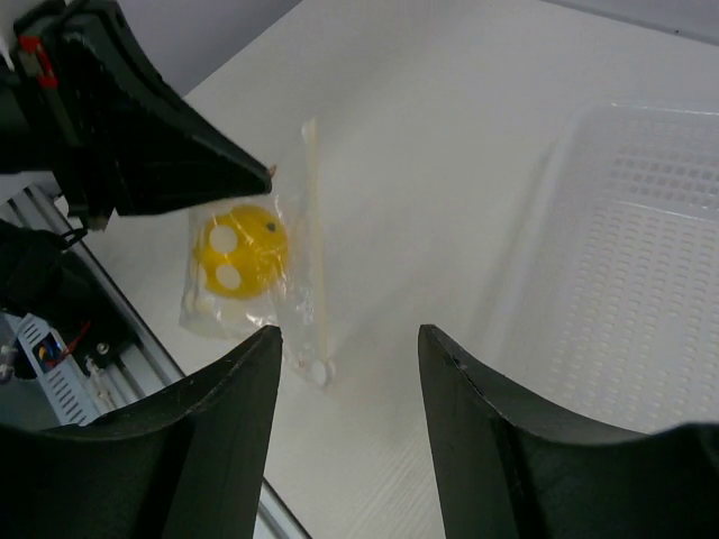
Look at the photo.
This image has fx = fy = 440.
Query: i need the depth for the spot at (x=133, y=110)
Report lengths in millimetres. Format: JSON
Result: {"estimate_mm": 207}
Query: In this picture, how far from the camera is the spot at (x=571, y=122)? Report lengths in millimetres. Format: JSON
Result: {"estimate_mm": 390}
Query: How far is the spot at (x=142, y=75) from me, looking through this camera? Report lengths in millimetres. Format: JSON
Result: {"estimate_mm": 217}
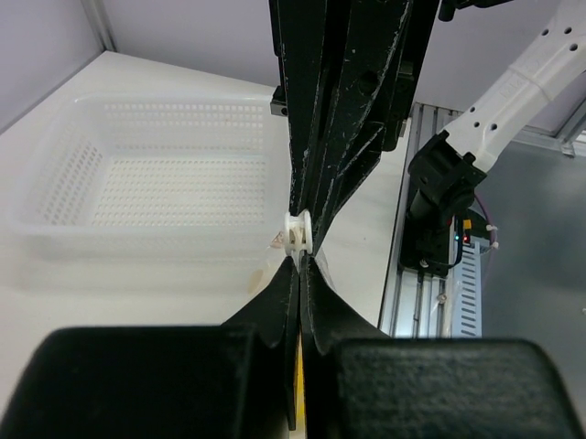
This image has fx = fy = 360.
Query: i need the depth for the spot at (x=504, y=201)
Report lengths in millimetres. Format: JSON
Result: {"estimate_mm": 601}
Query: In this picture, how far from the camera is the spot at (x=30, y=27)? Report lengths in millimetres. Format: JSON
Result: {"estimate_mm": 663}
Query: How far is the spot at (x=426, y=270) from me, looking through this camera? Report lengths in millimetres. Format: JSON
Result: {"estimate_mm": 507}
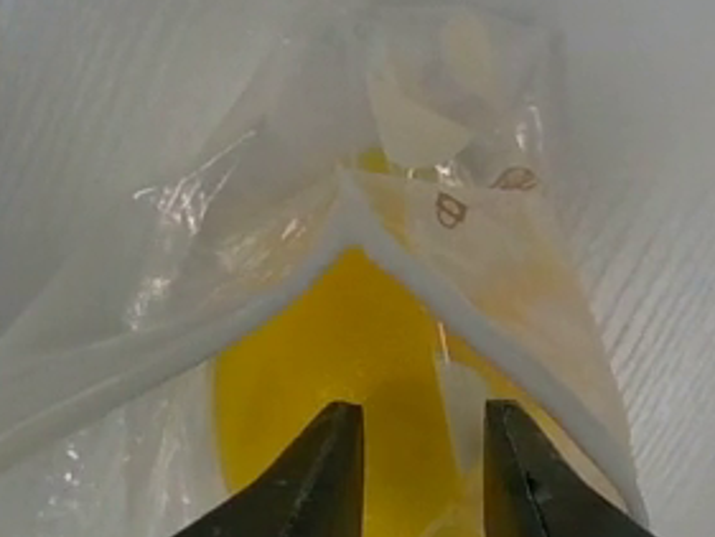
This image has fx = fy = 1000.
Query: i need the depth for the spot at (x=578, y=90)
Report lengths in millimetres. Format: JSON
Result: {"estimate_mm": 209}
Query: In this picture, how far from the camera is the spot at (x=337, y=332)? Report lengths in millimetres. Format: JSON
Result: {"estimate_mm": 206}
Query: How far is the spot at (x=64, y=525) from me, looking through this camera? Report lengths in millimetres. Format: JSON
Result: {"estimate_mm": 233}
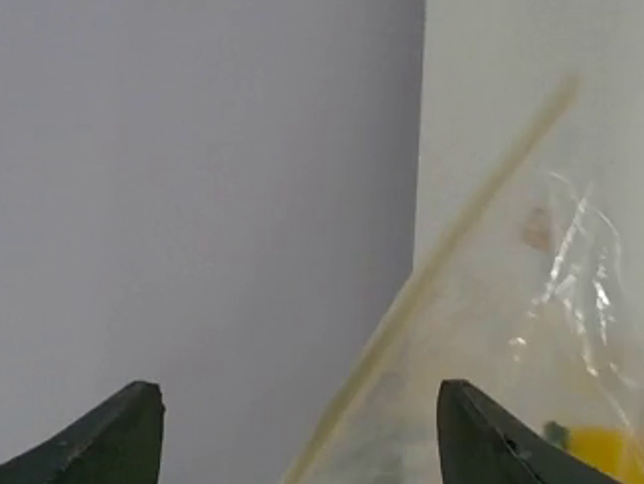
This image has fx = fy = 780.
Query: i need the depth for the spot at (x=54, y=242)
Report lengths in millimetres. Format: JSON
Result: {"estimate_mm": 696}
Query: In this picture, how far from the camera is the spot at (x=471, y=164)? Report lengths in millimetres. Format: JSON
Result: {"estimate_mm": 615}
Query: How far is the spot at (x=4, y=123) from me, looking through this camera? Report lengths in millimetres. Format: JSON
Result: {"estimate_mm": 679}
